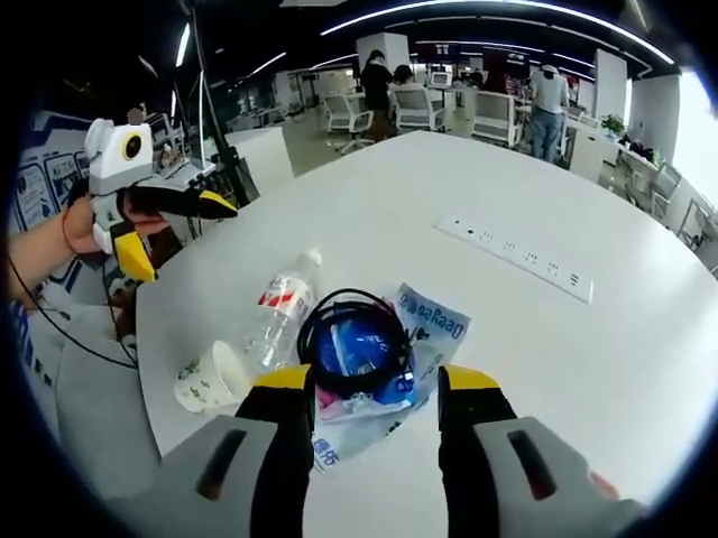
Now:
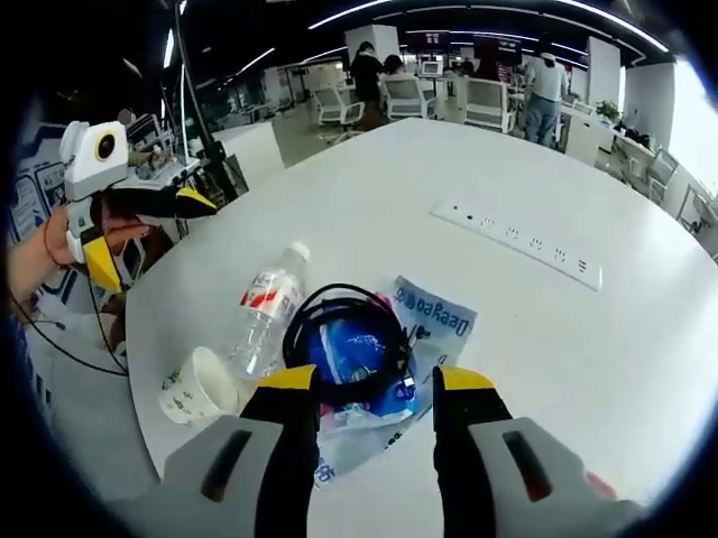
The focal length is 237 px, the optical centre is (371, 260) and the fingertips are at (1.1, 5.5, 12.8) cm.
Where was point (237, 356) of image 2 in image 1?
[253, 351]
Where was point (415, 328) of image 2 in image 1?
[416, 330]
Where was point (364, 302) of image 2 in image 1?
[371, 305]
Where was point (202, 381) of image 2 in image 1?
[220, 371]
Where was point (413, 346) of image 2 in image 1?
[414, 345]
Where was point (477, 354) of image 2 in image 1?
[470, 355]
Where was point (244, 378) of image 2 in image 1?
[258, 371]
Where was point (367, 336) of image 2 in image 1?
[373, 336]
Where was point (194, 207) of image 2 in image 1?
[217, 210]
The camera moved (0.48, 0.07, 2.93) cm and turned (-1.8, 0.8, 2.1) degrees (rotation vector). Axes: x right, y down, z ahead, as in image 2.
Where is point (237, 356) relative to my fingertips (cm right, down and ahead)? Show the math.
In image 1: (253, 351)
Lens distortion: too large to triangulate
Estimated depth ≈ 18.7 cm
Right of the camera ≈ -12.9 cm
Down from the camera ≈ 9.3 cm
From the fingertips = (right, down, depth) - fingertips = (-12.9, 9.3, 18.7) - (1.1, 5.5, 12.8) = (-14.0, 3.8, 5.9) cm
Would the fingertips close on that exact spot? no
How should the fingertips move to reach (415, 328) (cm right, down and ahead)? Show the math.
In image 1: (416, 330)
Lens distortion: small
With the camera's turn undone = (416, 330) rotated by (1.8, -0.8, -2.1) degrees = (415, 320)
Shift in y = 320 - 328 = -8 px, too small to triangulate
Estimated depth ≈ 20.9 cm
Right of the camera ≈ 4.0 cm
Down from the camera ≈ 6.3 cm
From the fingertips = (right, down, depth) - fingertips = (4.0, 6.3, 20.9) - (1.1, 5.5, 12.8) = (2.9, 0.8, 8.1) cm
Would the fingertips close on that exact spot? no
